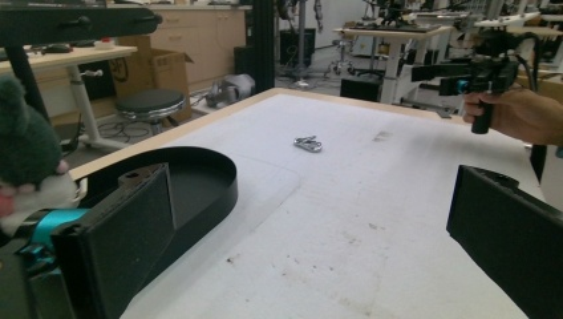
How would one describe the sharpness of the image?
Somewhat soft, with limited fine detail.
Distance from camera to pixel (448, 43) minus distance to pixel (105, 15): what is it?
Pixel (448, 43) is more remote from the camera than pixel (105, 15) by 3.22 m.
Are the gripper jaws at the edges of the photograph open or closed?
Open, set wide apart.
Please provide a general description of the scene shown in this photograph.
The photograph shows a workshop or laboratory with a white-topped table in the foreground, on which a small silver metal object rests. Black gripper jaws appear at the lower left and right, with a black round-ended tray or container beside the left jaw. A hand holds a dark device at the right, and desks, a stool and a cardboard box are visible in the background.
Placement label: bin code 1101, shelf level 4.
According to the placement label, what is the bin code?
1101
